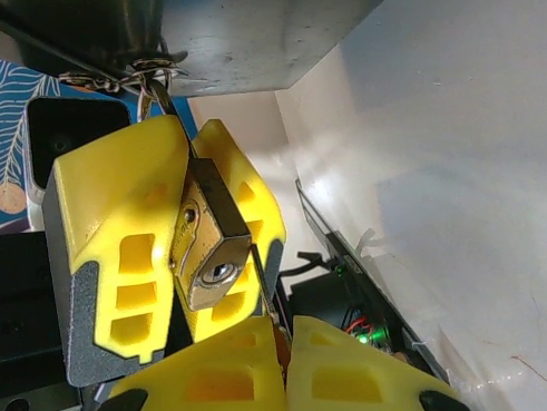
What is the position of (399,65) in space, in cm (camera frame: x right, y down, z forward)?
(5.2, -5.8, 17.7)

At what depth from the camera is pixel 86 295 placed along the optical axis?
10.3 centimetres

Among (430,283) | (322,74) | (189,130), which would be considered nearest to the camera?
(430,283)

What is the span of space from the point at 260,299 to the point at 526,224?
0.081 metres

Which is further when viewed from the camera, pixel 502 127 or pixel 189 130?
pixel 189 130

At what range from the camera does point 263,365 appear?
0.237 feet

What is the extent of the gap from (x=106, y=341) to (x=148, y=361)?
1.6 cm

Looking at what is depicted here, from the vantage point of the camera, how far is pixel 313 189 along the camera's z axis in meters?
0.559

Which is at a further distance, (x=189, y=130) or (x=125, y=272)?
(x=189, y=130)

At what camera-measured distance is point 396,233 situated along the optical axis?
26.1 cm

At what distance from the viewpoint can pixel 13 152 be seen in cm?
66.3

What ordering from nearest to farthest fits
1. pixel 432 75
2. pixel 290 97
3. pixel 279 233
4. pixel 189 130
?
pixel 279 233
pixel 432 75
pixel 290 97
pixel 189 130

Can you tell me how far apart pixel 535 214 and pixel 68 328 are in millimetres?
126

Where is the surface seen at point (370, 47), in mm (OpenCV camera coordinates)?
(45, -74, 201)

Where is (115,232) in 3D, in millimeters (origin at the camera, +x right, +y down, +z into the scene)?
(-36, 6, 99)

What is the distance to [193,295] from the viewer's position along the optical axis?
0.106 meters

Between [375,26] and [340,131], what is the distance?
0.132 m

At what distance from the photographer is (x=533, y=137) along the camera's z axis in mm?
111

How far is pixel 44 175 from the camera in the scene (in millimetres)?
168

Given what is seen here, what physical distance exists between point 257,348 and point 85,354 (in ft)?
0.185

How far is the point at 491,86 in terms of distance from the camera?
0.121 meters

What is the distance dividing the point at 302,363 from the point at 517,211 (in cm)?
9.2

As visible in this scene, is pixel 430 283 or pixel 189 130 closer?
pixel 430 283
